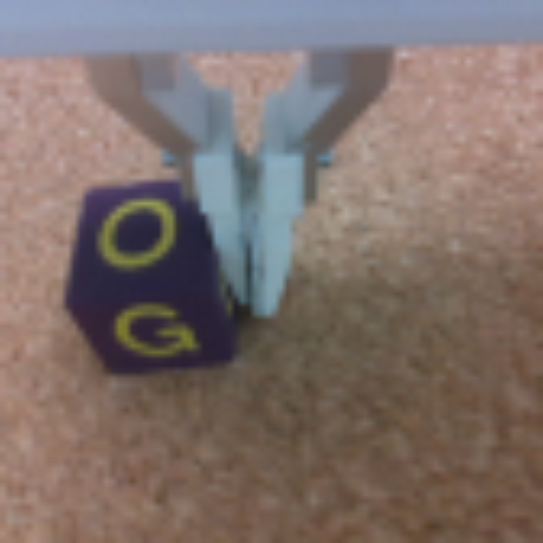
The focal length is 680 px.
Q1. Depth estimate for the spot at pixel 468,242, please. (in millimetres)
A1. about 185 mm

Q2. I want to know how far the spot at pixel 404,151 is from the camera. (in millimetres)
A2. about 210 mm

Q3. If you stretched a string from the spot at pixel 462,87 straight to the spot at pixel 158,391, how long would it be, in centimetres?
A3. about 14 cm

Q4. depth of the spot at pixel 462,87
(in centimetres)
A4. about 22 cm

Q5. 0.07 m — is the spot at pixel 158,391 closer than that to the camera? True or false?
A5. false

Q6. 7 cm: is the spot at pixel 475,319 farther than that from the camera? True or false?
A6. true

